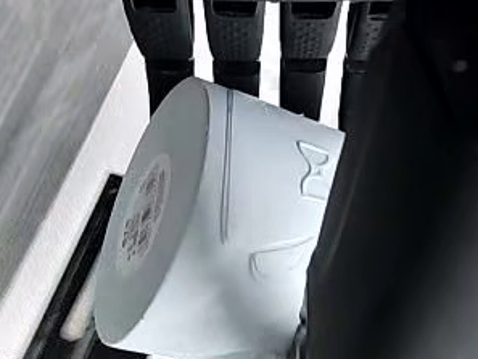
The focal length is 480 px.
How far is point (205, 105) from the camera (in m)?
0.113
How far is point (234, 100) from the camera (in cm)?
11.7
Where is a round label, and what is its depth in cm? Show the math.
Location: (152, 192)
Edge pixels: (127, 274), (162, 155)
Size in pixels = sqrt((162 - 127)^2 + (274 - 155)^2) = 124 px
Actual size ≈ 3.0 cm
Depth = focal length * actual size / size in pixels = 480 * 3.0 / 124 = 11.6 cm
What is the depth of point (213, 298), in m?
0.100
